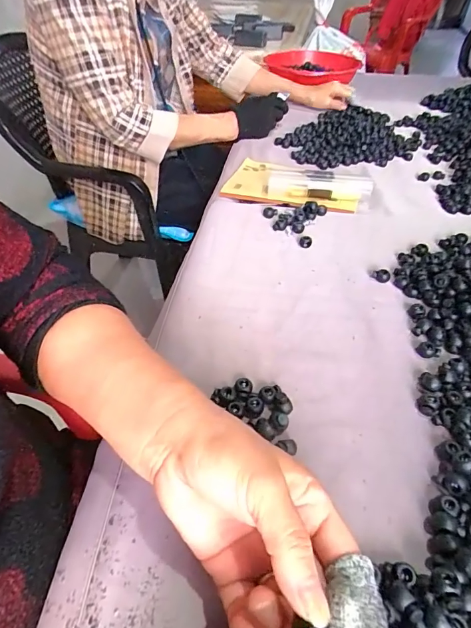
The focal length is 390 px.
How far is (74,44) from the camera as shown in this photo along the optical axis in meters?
0.63

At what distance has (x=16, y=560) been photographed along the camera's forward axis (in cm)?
22.8

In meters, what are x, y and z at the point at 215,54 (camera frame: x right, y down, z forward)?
(-0.049, -0.627, 0.932)

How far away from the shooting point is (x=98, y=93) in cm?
66.6

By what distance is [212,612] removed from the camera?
23.0 centimetres

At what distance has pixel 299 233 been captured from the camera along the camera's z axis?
0.52m

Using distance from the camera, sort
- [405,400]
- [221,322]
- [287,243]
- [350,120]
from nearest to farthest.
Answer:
[405,400] → [221,322] → [287,243] → [350,120]

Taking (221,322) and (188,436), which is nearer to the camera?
(188,436)

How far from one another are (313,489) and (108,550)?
0.450 ft

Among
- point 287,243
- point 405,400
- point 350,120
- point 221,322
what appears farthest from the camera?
point 350,120

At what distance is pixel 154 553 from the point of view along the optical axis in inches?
9.89

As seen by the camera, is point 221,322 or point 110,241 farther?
point 110,241

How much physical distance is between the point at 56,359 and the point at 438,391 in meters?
0.31

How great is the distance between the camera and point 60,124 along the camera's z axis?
0.79 meters

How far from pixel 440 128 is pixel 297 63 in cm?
43.6

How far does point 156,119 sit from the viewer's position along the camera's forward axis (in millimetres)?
734

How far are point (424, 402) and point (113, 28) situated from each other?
0.74 m

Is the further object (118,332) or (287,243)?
(287,243)

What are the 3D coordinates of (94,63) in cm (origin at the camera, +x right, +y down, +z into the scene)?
(-23.4, -41.7, 64.3)

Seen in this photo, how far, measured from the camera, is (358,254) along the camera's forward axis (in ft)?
1.59

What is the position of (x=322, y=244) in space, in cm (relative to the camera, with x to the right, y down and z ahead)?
(11.3, -9.0, 50.1)

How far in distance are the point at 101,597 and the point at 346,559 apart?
0.14 metres

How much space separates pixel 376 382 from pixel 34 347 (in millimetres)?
283
